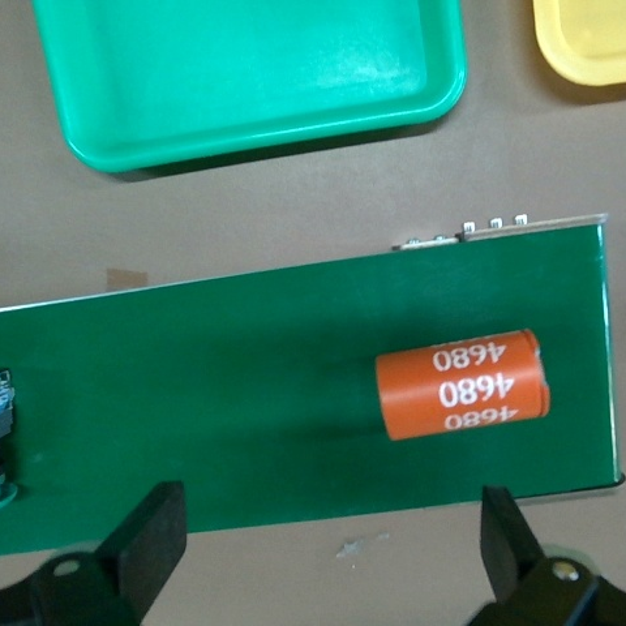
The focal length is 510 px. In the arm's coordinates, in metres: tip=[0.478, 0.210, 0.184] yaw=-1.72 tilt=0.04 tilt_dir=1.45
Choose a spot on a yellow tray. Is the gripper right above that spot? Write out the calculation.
Yellow tray: pixel (597, 42)
Where the gripper would land: (358, 395)
Offset right in the image ~ 0.151 m
Offset up in the image ~ 0.211 m
Image right, in the arm's axes = (cos(yaw), sin(yaw)) = (cos(-1.72), sin(-1.72)) = (-0.149, -0.989)
Image up, in the arm's axes = (-sin(yaw), cos(yaw)) = (0.989, -0.149)
Move = offset right * image right + offset up * image up = 0.151 * (-0.149, -0.989) + 0.211 * (0.989, -0.149) = (0.186, -0.181) m
Target = tip + move = (0.478, 0.210) + (0.186, -0.181) = (0.664, 0.029) m
Length of the move = sqrt(0.186**2 + (-0.181)**2) = 0.260 m
Lined up (within 0.02 m)? 0.260 >= 0.02, so no
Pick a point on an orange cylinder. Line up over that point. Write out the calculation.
Orange cylinder: pixel (485, 381)
Where the gripper would land: (358, 395)
Offset right in the image ~ 0.064 m
Offset up in the image ~ 0.018 m
Image right, in the arm's axes = (cos(yaw), sin(yaw)) = (cos(-1.72), sin(-1.72)) = (-0.149, -0.989)
Image up, in the arm's axes = (-sin(yaw), cos(yaw)) = (0.989, -0.149)
Move = offset right * image right + offset up * image up = 0.064 * (-0.149, -0.989) + 0.018 * (0.989, -0.149) = (0.008, -0.066) m
Target = tip + move = (0.478, 0.210) + (0.008, -0.066) = (0.486, 0.144) m
Length of the move = sqrt(0.008**2 + (-0.066)**2) = 0.066 m
Lined up already (within 0.02 m)? 0.066 >= 0.02, so no
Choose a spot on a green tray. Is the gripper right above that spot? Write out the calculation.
Green tray: pixel (161, 81)
Where the gripper would land: (358, 395)
Offset right in the image ~ -0.130 m
Offset up in the image ~ 0.195 m
Image right, in the arm's axes = (cos(yaw), sin(yaw)) = (cos(-1.72), sin(-1.72)) = (-0.149, -0.989)
Image up, in the arm's axes = (-sin(yaw), cos(yaw)) = (0.989, -0.149)
Move = offset right * image right + offset up * image up = -0.130 * (-0.149, -0.989) + 0.195 * (0.989, -0.149) = (0.212, 0.100) m
Target = tip + move = (0.478, 0.210) + (0.212, 0.100) = (0.690, 0.310) m
Length of the move = sqrt(0.212**2 + 0.100**2) = 0.234 m
Lined up (within 0.02 m)? 0.234 >= 0.02, so no
